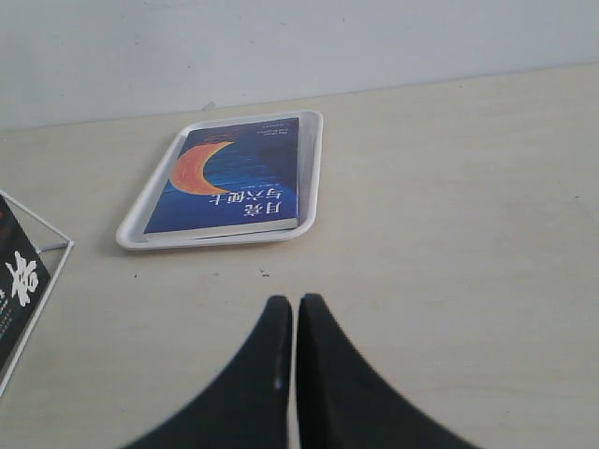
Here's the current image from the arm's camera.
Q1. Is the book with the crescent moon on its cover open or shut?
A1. It is shut and lying flat.

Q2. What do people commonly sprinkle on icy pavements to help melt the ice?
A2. Salt

Q3. What's the z-distance of the spot at (387, 238) from the camera (cm)?
A3. 39.5 cm

Q4. What's the distance from my viewpoint to the blue book at (230, 182) (cm)?
A4. 49.2 cm

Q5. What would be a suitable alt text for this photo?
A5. A blue book with an orange crescent moon on its cover lies in a white tray on a pale wooden surface.

Q6. is the tray at (314, 179) more distant from the lens than the spot at (66, 177)
A6. no

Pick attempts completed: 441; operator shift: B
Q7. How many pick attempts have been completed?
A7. 441 pick attempts

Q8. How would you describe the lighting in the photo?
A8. Soft and fairly even

